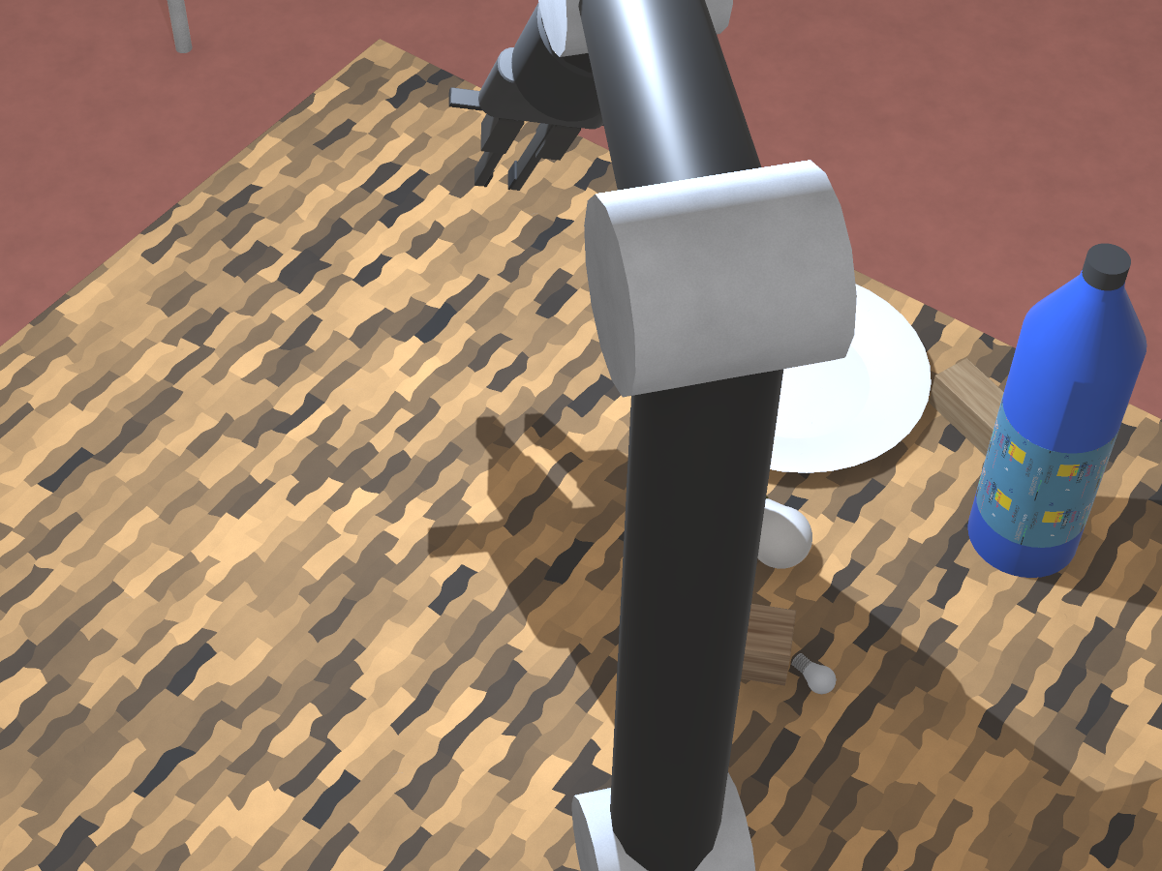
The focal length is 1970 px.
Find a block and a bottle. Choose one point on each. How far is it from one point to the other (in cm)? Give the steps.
Block: pixel (768, 645), depth ≈ 145.7 cm
Bottle: pixel (1058, 419), depth ≈ 140.9 cm
Gap across the image ≈ 26.3 cm
Depth gap = 145.7 - 140.9 = 4.8 cm
Straight-line distance = √(gap across the image² + depth gap²) = √(26.3² + 4.8²) = 26.7 cm
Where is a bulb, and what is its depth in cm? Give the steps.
Pixel: (815, 675)
Edge pixels: (797, 655), (831, 689)
Apparent size = √((831 - 797)² + (689 - 655)²) = 48 px
Physical size ≈ 3.7 cm
Distance from the camera = focal length · physical size / apparent size = 1970 · 3.7 / 48 = 151.9 cm
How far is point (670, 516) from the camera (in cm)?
92.1
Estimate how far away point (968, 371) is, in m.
1.644
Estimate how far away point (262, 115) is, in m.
3.302
